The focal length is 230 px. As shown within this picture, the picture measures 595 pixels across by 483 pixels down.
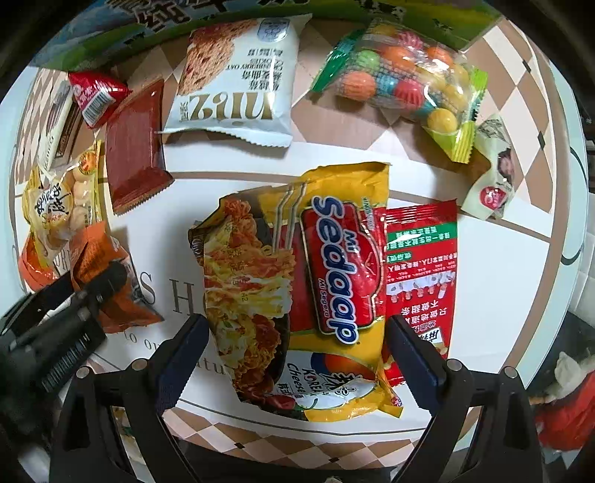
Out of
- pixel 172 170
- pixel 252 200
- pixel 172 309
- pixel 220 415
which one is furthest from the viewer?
pixel 220 415

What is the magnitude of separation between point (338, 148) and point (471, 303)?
119 mm

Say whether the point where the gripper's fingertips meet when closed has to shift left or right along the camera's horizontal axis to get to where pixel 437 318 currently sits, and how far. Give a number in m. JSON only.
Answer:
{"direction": "right", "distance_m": 0.079}

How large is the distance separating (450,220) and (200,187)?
129 millimetres

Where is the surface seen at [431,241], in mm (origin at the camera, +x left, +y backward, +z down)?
(-67, -99, -5)

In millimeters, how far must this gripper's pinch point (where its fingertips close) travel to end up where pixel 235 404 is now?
106

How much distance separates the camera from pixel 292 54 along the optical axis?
3.29 inches

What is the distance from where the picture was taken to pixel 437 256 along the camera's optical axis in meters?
0.101

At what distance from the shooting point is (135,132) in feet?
0.335

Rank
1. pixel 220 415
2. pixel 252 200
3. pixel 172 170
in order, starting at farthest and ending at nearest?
pixel 220 415 → pixel 172 170 → pixel 252 200

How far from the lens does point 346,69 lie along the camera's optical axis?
77mm

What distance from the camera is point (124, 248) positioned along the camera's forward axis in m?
0.124

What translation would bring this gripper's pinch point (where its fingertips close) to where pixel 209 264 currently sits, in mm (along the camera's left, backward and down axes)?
(36, 41, -31)

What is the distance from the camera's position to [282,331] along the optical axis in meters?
0.086

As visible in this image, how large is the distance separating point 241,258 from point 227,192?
0.039 metres

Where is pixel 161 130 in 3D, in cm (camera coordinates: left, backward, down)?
(7.6, -10.1, -6.9)

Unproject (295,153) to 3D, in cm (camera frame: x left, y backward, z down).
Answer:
(0.0, -9.8, -4.5)

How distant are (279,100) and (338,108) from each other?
0.028 meters

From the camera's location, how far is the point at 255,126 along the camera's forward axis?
0.095 m

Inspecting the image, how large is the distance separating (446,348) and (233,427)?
0.197 meters

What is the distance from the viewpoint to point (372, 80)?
7.6cm

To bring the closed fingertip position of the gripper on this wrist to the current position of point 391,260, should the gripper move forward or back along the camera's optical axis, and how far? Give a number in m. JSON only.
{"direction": "back", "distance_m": 0.027}

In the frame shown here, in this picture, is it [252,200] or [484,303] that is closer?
[252,200]

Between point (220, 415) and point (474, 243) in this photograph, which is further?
point (220, 415)

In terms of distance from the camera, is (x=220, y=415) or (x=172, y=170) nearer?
(x=172, y=170)

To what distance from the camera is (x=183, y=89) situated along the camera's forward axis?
9.3 cm

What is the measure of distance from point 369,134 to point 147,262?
145mm
